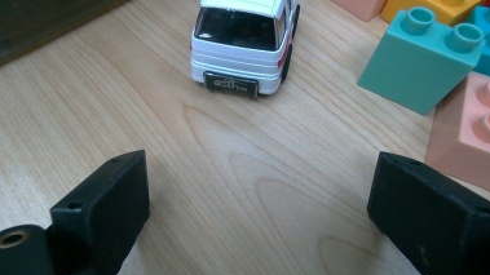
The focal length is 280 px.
estimated width of the teal brick seen at (426,54) ... 0.03 metres
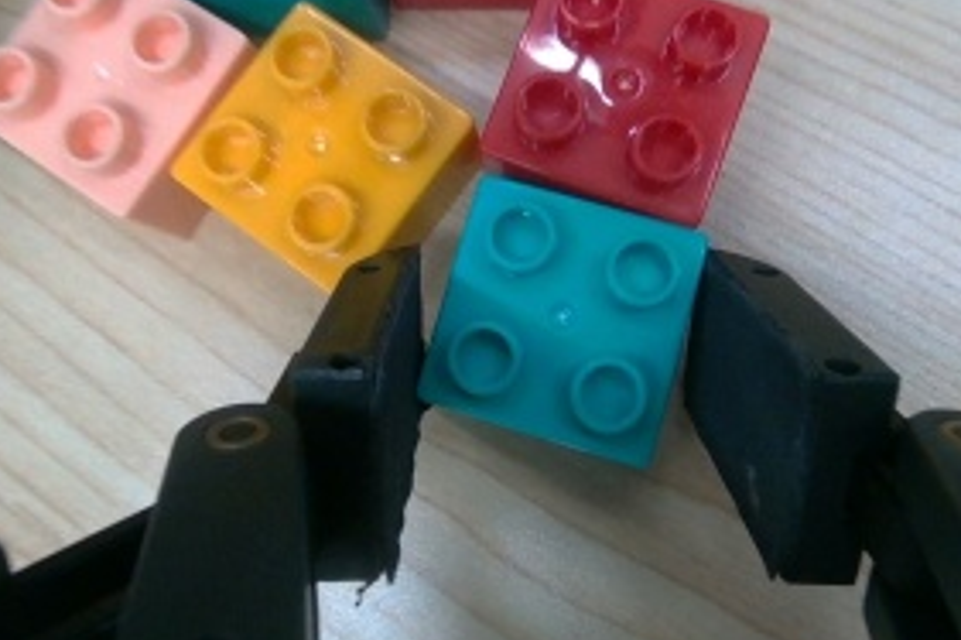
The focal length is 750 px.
estimated width of the turquoise brick seen at (552,354) ... 0.03 metres
